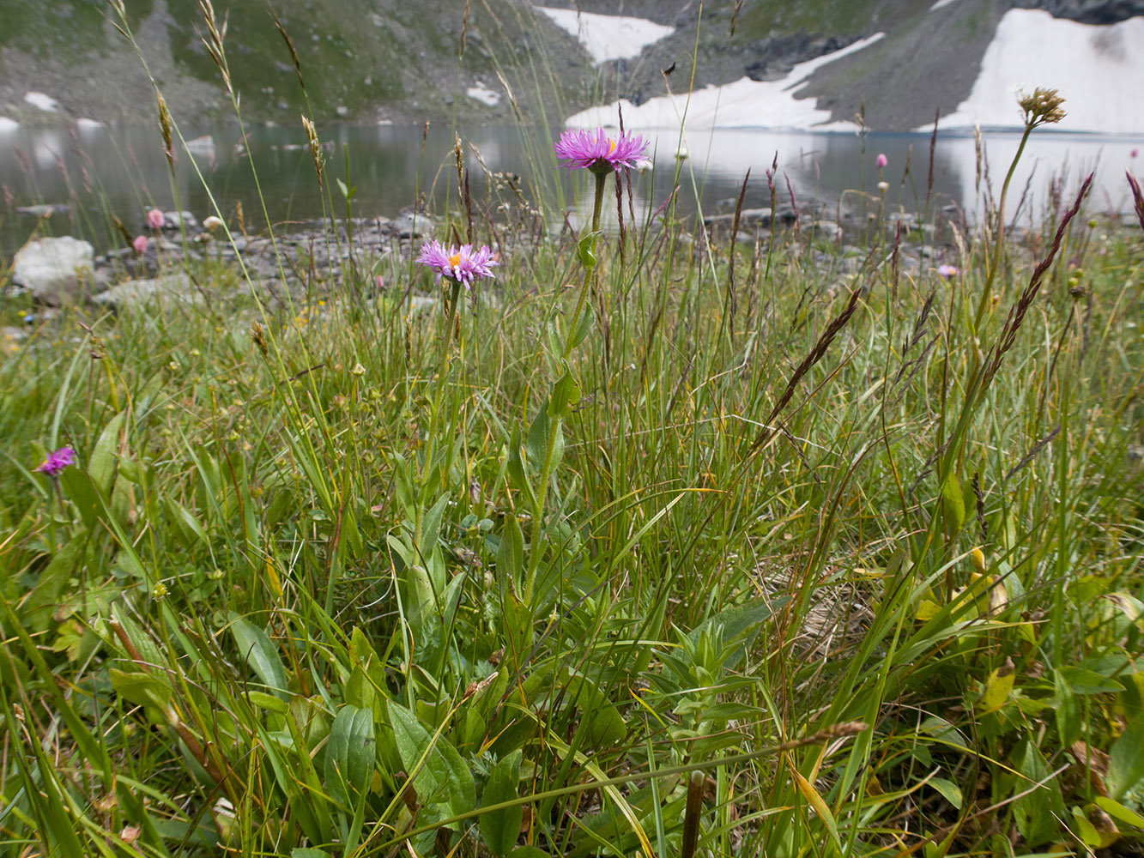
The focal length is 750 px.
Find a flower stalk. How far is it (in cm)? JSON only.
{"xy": [564, 357], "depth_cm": 29.9}
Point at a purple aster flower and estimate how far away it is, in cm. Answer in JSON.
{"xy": [600, 150], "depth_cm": 33.7}
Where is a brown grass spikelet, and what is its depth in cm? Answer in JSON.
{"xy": [1030, 290], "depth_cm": 27.5}
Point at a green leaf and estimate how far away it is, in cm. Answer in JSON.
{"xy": [432, 764], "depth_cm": 27.1}
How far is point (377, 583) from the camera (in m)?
0.39
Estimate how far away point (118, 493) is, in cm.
41.9
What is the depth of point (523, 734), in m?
0.30
